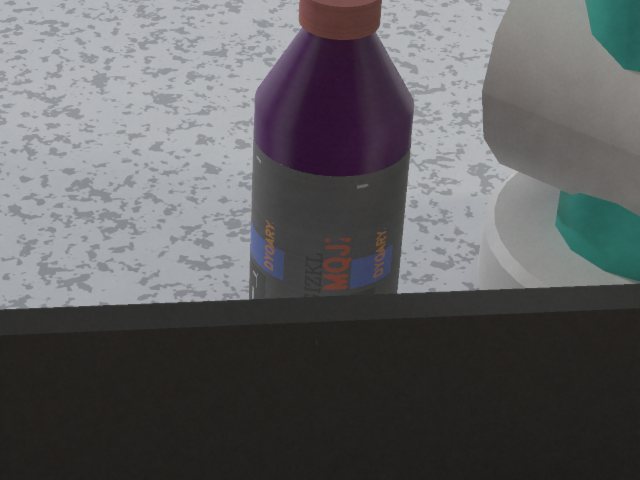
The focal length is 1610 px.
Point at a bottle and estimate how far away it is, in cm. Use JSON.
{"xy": [330, 160], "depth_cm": 58.9}
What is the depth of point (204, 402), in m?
0.396
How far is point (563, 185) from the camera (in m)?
0.648
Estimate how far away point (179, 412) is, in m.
0.396
